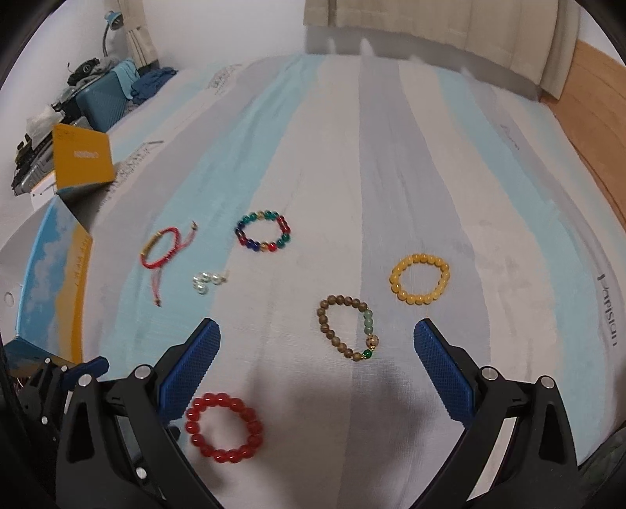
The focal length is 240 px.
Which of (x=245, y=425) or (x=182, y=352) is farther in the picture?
(x=245, y=425)

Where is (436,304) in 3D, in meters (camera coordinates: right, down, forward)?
(0.122, 0.052, 0.229)

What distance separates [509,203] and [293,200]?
0.37m

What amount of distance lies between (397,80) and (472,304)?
2.506 feet

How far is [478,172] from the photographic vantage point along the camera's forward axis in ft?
1.21

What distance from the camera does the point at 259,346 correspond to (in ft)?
0.68

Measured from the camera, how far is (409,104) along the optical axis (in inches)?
21.02

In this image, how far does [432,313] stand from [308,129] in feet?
1.32

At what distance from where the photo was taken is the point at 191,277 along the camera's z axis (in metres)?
0.25

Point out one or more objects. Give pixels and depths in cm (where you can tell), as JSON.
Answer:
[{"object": "yellow bracelet", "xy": [420, 278]}, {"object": "multicolour bracelet", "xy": [262, 231]}, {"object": "brown bead bracelet", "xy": [347, 327]}, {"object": "striped bed", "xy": [391, 164], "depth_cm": 36.7}]

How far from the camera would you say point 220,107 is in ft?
1.79

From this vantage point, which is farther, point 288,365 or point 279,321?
point 279,321

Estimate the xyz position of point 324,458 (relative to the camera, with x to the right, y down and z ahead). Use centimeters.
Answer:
(0.4, 17.5, 15.2)

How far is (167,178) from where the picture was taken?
1.176ft

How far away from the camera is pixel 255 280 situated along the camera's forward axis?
0.24 m

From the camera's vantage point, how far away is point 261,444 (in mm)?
158

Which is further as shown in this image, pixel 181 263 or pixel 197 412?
pixel 181 263

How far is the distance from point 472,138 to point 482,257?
0.39m
